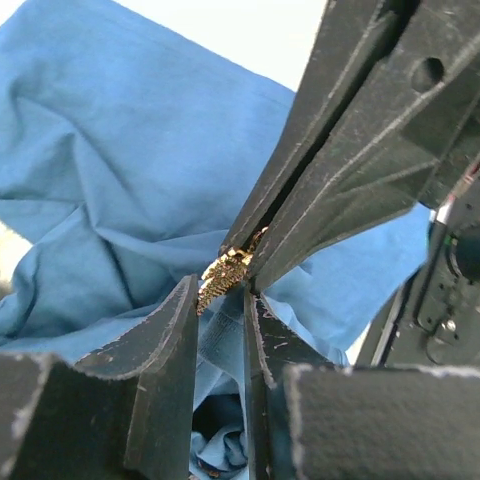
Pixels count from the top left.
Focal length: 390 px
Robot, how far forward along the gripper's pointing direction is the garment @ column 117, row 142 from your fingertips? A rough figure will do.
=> 187 mm
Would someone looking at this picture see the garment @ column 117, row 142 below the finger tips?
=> no
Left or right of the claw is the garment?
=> left
